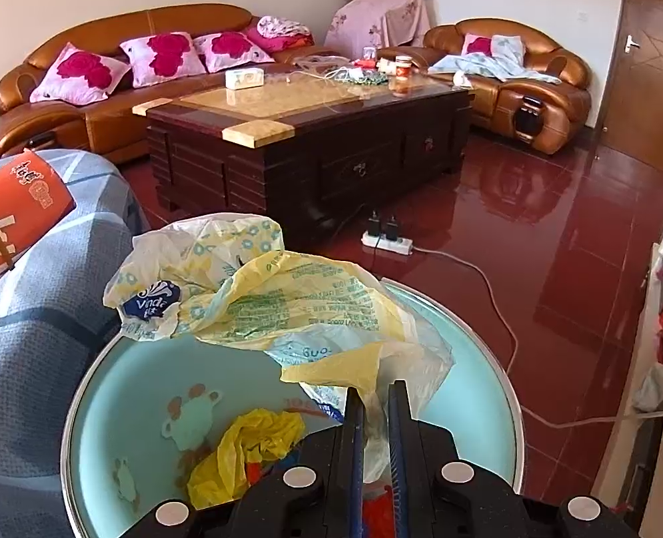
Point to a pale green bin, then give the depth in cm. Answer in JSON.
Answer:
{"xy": [108, 389], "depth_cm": 19.3}

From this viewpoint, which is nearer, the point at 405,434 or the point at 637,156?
the point at 405,434

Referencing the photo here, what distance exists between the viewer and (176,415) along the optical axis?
25.7cm

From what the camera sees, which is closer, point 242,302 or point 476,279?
point 242,302

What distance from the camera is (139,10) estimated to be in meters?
2.291

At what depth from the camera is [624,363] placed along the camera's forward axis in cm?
98.0

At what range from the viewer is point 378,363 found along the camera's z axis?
115 millimetres

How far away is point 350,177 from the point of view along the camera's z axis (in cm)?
134.3

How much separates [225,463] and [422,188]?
167.0cm

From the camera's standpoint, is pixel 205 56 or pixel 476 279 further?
pixel 205 56

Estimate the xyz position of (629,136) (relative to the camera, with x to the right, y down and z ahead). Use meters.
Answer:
(2.502, -1.191, 2.719)

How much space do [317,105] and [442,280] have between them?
27.01 inches

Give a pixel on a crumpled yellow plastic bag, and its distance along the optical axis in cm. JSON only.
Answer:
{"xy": [295, 303], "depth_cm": 13.5}

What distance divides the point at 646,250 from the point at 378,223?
1.320m

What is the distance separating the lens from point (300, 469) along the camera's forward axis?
0.076 m

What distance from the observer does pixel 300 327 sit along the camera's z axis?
0.426 feet

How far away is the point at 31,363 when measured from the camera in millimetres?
183

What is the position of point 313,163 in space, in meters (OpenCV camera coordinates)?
(-0.055, -0.308, 1.180)

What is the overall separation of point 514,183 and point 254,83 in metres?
1.348
